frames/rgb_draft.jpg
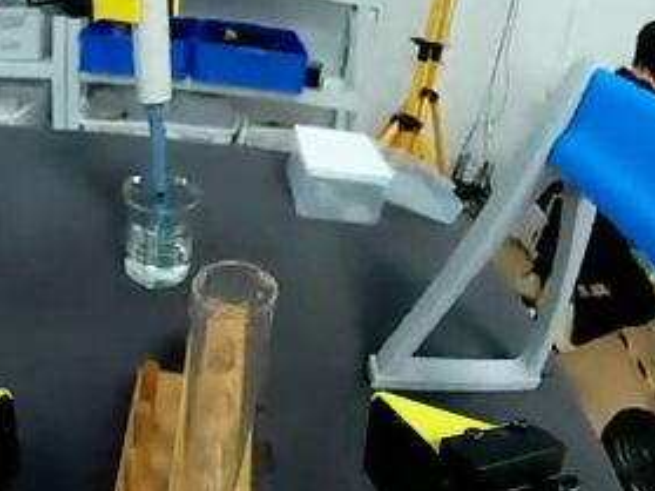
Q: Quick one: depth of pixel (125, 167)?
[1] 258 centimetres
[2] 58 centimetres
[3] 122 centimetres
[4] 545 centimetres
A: [2] 58 centimetres
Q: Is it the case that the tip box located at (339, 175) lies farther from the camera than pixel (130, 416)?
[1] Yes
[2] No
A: [1] Yes
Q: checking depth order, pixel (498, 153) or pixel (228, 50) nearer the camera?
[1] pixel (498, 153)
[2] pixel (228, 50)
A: [2] pixel (228, 50)
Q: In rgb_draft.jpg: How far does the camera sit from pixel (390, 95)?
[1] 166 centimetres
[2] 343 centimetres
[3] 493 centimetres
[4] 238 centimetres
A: [4] 238 centimetres
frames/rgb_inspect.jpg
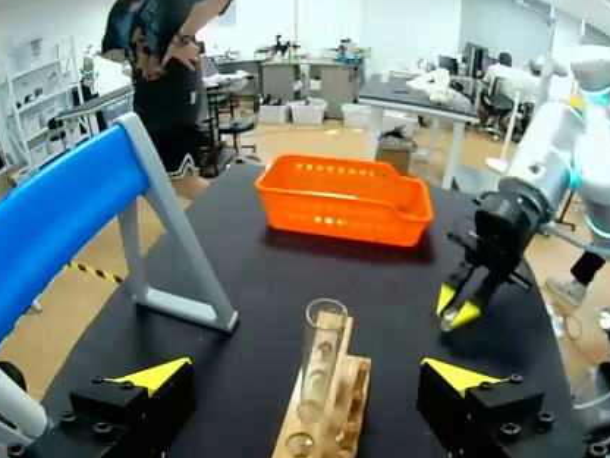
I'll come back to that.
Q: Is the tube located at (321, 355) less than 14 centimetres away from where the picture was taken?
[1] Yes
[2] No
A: [2] No
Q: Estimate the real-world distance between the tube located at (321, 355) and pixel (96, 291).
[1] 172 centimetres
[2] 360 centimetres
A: [1] 172 centimetres
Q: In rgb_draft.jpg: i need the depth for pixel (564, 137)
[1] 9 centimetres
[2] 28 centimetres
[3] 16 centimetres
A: [2] 28 centimetres
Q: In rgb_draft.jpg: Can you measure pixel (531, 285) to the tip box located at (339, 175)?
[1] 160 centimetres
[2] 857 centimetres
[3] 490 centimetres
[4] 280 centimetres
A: [1] 160 centimetres
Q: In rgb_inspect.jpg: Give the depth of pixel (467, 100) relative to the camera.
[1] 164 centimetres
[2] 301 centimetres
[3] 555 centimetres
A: [1] 164 centimetres
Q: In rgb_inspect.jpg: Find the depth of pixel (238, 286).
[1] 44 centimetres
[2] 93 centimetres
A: [1] 44 centimetres
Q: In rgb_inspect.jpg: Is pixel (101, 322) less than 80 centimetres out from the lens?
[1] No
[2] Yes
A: [2] Yes
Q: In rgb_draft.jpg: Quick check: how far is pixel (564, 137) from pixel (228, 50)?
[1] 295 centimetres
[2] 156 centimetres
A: [2] 156 centimetres
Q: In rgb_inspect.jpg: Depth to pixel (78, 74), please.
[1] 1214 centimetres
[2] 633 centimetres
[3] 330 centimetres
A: [3] 330 centimetres
